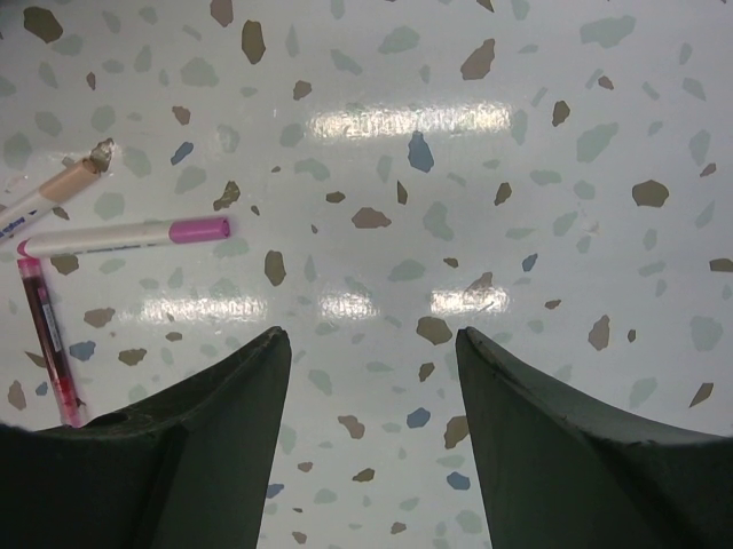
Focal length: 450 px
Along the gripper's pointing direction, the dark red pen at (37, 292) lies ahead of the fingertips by 8cm.
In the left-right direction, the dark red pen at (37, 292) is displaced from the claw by 20cm left.
